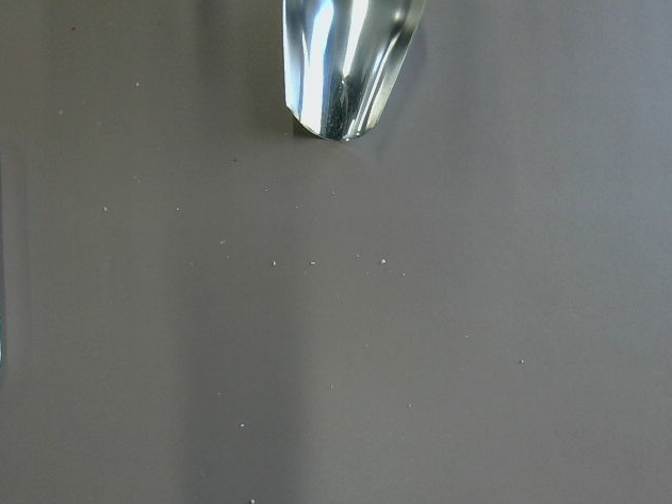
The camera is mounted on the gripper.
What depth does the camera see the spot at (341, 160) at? 37.0cm
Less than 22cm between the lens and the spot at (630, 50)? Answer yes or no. no
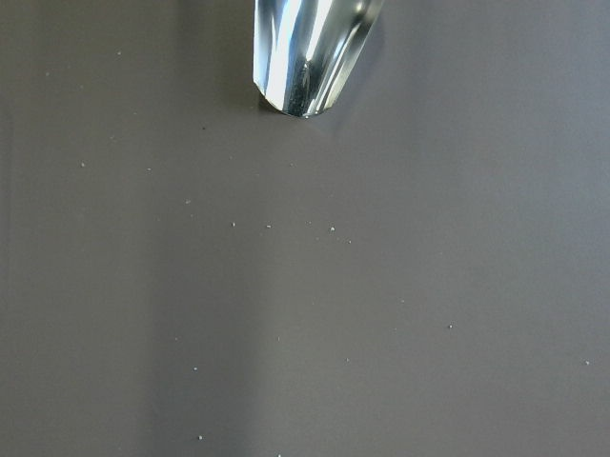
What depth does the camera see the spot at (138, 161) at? 37.2cm
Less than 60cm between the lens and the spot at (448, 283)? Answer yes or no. yes
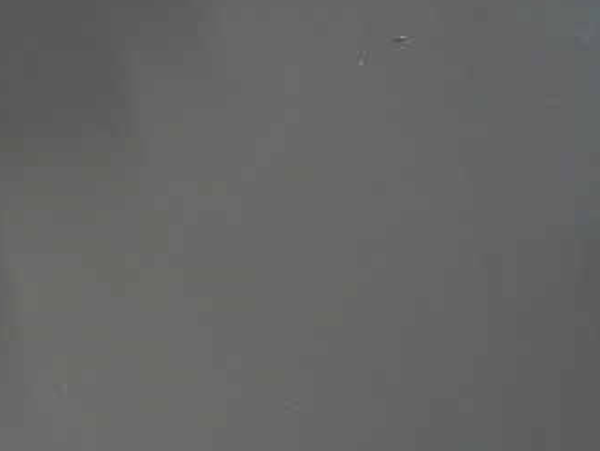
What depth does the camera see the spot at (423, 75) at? 38.5cm
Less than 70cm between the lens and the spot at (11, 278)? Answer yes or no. yes
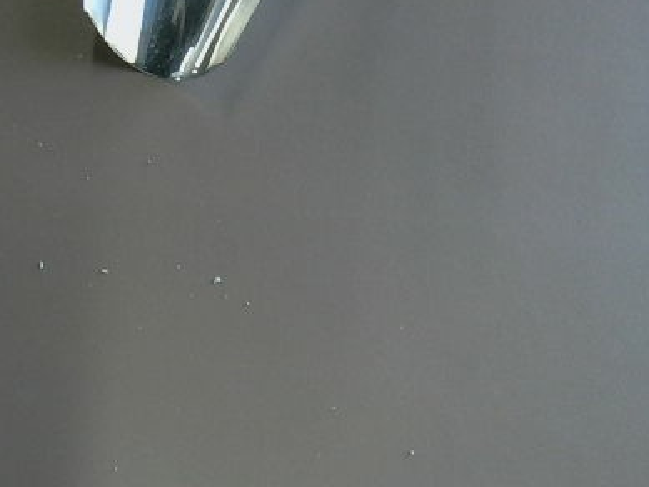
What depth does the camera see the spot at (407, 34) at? 37.8cm
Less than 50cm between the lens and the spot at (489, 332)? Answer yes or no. yes
